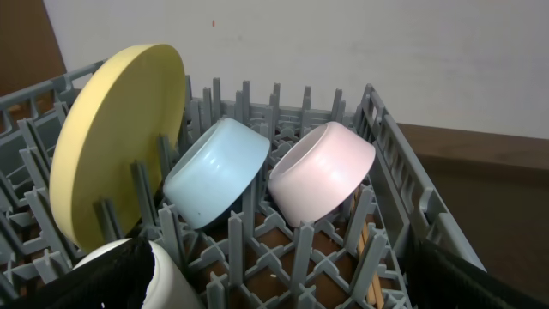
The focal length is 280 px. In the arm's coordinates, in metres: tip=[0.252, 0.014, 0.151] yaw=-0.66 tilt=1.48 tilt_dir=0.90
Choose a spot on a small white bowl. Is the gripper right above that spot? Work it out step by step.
Small white bowl: pixel (171, 275)
Spot straight below the gripper: below the picture
Gap right in the picture ≈ -0.053 m
Gap up in the picture ≈ 0.034 m
Picture right, in the arm's axes = (cos(yaw), sin(yaw)) = (cos(-0.66), sin(-0.66)) = (0.790, -0.613)
Picture up, in the arm's axes = (-sin(yaw), cos(yaw)) = (0.613, 0.790)
Move = gap right × picture right + gap up × picture up = -0.053 × (0.790, -0.613) + 0.034 × (0.613, 0.790) = (-0.021, 0.059) m
Goal = tip + move = (0.252, 0.014) + (-0.021, 0.059) = (0.231, 0.073) m
Length of the move = √((-0.021)² + 0.059²) = 0.063 m
Lined up (within 0.02 m)? 0.063 ≥ 0.02, so no
